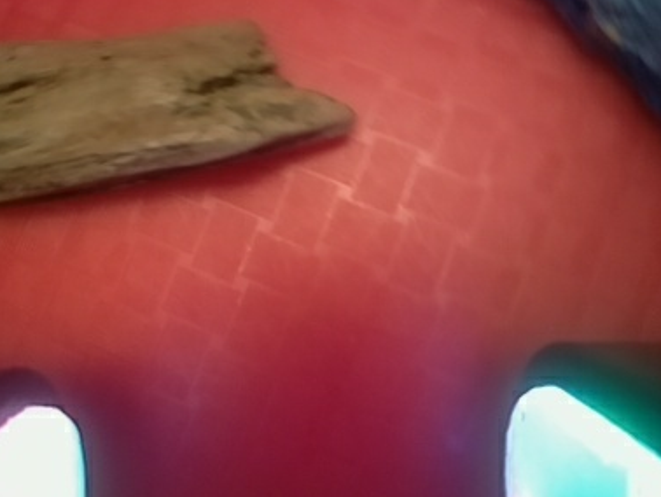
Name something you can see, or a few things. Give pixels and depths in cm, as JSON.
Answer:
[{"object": "wood chip", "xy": [91, 112], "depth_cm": 7.2}]

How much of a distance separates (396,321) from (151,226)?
38mm

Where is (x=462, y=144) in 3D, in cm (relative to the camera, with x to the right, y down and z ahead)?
(1.9, -1.5, 8.4)

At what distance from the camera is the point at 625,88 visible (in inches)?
3.33

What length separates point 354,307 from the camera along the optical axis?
0.273 ft

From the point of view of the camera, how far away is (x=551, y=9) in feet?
0.279

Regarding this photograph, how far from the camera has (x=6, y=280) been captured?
3.26 inches

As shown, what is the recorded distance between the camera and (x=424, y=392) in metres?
0.083

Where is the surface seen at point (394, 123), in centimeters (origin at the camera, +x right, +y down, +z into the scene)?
(0.9, -1.8, 8.4)

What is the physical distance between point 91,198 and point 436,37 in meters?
0.057

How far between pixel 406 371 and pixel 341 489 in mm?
18

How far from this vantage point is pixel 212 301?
0.083m

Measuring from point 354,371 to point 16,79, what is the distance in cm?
6.2

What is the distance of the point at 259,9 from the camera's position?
0.085m

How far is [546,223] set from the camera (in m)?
0.084
